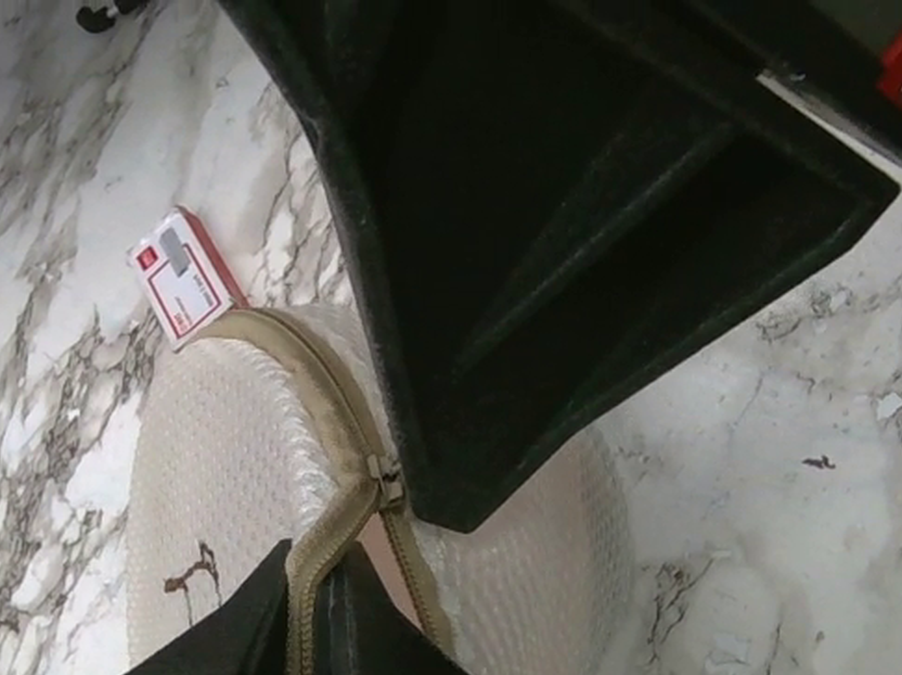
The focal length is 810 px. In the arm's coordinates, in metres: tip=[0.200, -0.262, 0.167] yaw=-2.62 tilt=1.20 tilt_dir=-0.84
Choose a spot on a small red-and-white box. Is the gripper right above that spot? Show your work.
Small red-and-white box: pixel (179, 264)
Going straight down, the gripper lands at: (533, 613)
Error right in the picture ≈ -0.152 m
Error up in the picture ≈ 0.165 m
Picture right, in the arm's axes = (cos(yaw), sin(yaw)) = (cos(-2.62), sin(-2.62)) = (-0.867, -0.498)
Picture up, in the arm's axes = (-sin(yaw), cos(yaw)) = (0.498, -0.867)
Move = error right · picture right + error up · picture up = -0.152 · (-0.867, -0.498) + 0.165 · (0.498, -0.867) = (0.214, -0.067) m
New position = tip + move = (0.200, -0.262) + (0.214, -0.067) = (0.414, -0.329) m
Distance to move = √(0.214² + (-0.067)²) = 0.224 m
Lined up (within 0.02 m)? 0.224 ≥ 0.02, so no
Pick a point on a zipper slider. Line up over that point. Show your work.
Zipper slider: pixel (381, 471)
Going straight down, the gripper lands at: (533, 613)
Error right in the picture ≈ 0.016 m (measured parallel to the ground, though from here the point appears left of the landing spot)
Error up in the picture ≈ 0.012 m
Picture right, in the arm's axes = (cos(yaw), sin(yaw)) = (cos(-2.62), sin(-2.62)) = (-0.867, -0.498)
Picture up, in the arm's axes = (-sin(yaw), cos(yaw)) = (0.498, -0.867)
Move = error right · picture right + error up · picture up = 0.016 · (-0.867, -0.498) + 0.012 · (0.498, -0.867) = (-0.008, -0.018) m
New position = tip + move = (0.200, -0.262) + (-0.008, -0.018) = (0.192, -0.280) m
Distance to move = √((-0.008)² + (-0.018)²) = 0.01970 m
Already lined up (within 0.02 m)? 0.01970 < 0.02, so yes
